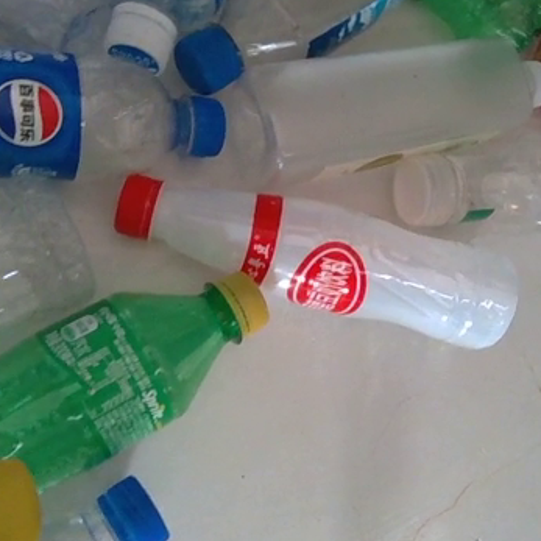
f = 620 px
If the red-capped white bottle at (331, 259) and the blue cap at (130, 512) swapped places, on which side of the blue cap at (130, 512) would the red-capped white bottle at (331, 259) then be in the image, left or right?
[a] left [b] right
[a]
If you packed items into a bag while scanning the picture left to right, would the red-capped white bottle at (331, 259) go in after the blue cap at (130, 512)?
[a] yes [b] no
[a]
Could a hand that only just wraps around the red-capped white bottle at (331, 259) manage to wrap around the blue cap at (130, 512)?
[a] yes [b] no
[a]
